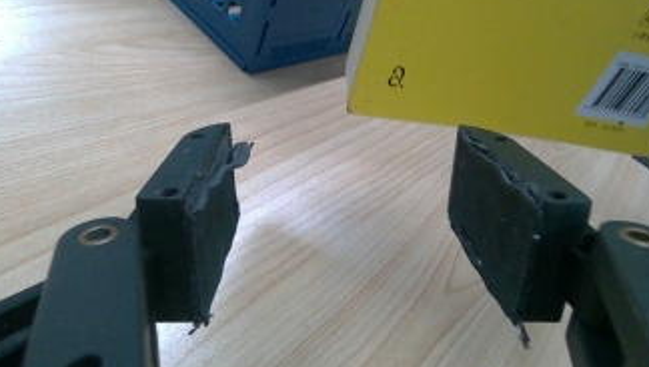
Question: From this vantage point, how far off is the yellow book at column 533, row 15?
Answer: Close to 15.7 centimetres.

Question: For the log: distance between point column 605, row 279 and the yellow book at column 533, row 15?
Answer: Around 12.2 centimetres, point to point.

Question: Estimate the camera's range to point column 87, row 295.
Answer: 6.1 centimetres.

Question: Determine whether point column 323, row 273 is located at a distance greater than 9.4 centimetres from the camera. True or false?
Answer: true

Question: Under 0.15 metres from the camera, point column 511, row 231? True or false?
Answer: true

